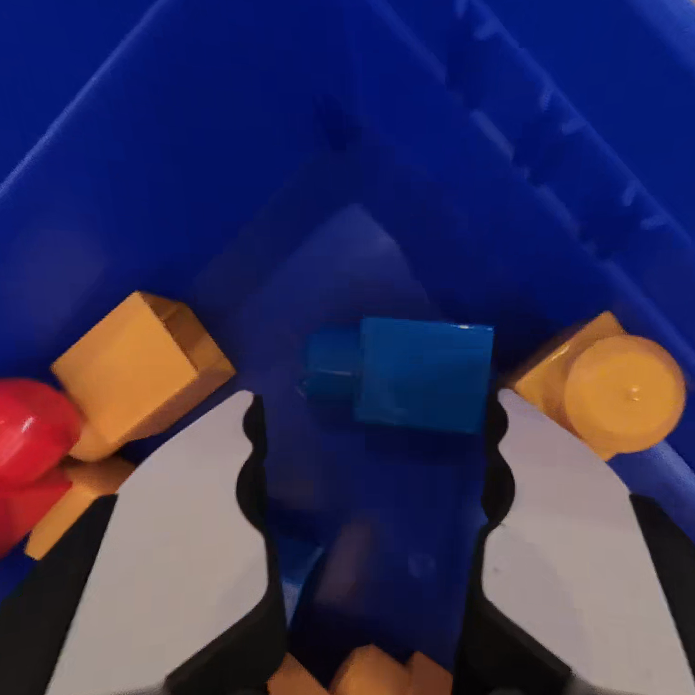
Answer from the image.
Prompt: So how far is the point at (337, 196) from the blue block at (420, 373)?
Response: 0.074 meters.

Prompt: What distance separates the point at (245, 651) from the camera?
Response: 0.064 meters.

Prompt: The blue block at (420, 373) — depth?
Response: 0.142 meters.

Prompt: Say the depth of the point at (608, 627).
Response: 0.059 meters.

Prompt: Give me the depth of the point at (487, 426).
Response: 0.124 meters.

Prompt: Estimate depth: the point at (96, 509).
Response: 0.086 meters.

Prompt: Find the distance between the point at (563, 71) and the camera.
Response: 0.093 meters.

